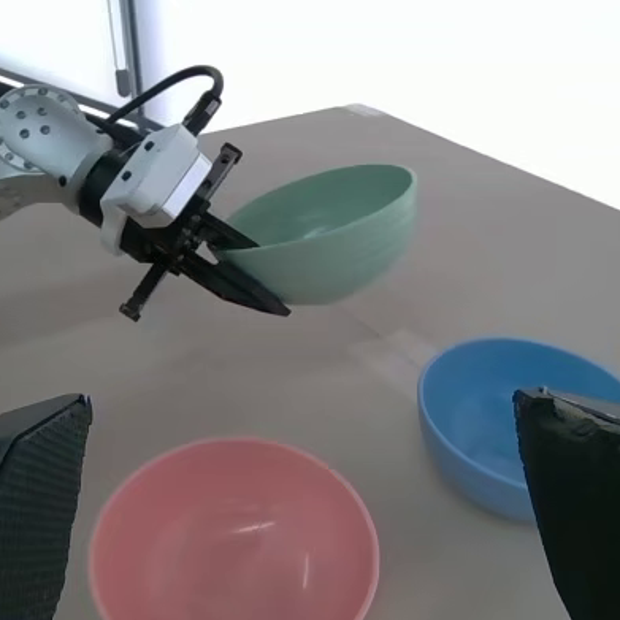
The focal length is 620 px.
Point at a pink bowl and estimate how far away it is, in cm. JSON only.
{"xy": [237, 547], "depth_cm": 34.1}
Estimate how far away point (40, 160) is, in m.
0.360
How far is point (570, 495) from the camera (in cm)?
8.2
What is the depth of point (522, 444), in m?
0.098
